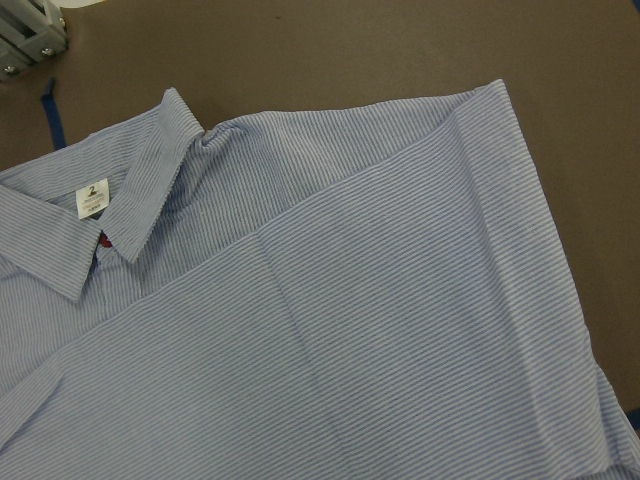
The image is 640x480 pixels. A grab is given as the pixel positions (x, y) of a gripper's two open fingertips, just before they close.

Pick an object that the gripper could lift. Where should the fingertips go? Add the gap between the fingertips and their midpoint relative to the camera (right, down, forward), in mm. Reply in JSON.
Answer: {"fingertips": [[143, 106], [229, 176]], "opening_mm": 90, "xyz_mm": [-94, -68, 318]}

